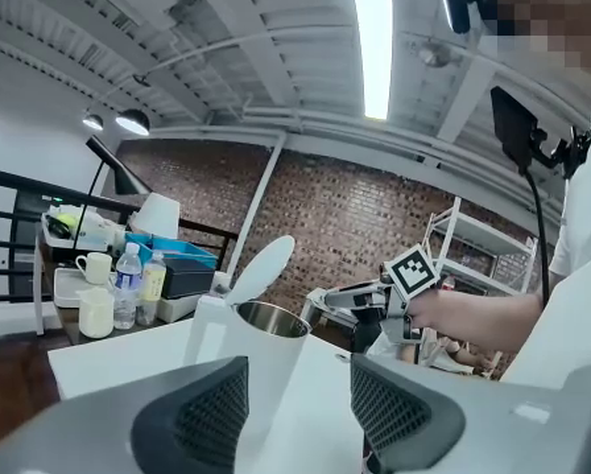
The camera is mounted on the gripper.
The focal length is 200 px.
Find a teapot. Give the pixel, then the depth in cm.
(x=268, y=351), 26 cm
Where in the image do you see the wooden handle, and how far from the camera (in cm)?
This image doesn't seem to have a wooden handle in it.
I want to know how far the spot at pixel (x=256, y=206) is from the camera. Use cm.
The distance between the lens and the spot at pixel (x=256, y=206) is 269 cm.
